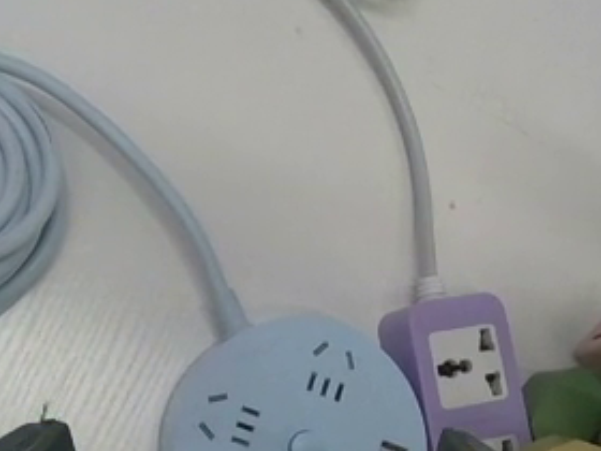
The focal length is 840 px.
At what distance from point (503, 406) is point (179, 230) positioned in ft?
0.527

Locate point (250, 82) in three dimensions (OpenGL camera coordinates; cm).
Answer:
(-2.4, 6.5, -40.0)

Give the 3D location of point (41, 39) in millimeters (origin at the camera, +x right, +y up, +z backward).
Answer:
(-112, 79, -372)

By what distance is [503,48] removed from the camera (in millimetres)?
454

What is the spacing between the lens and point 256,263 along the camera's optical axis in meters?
0.375

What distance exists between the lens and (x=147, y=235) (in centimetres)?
36.2

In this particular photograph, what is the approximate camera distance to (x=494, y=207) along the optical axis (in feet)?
1.394

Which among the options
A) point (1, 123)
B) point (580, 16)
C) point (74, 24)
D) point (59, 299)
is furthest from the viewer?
point (580, 16)

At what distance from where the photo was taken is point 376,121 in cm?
41.7

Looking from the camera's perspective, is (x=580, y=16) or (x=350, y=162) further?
(x=580, y=16)

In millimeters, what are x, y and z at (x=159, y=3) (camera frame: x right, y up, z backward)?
(-64, 99, -396)

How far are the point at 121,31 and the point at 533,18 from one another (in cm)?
21.9

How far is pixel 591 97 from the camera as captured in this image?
46.5 centimetres

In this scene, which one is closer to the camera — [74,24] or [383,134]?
[74,24]

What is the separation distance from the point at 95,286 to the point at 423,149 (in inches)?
6.81

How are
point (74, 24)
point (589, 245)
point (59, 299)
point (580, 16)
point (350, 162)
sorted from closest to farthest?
1. point (59, 299)
2. point (74, 24)
3. point (350, 162)
4. point (589, 245)
5. point (580, 16)

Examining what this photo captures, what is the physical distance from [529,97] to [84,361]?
26.4cm

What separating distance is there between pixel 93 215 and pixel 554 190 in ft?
0.766

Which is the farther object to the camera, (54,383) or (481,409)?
(481,409)

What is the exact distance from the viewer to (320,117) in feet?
1.335

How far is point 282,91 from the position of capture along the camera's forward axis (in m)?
0.404

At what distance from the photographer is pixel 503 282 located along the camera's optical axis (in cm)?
41.5

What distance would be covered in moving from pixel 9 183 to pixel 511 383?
0.224 meters
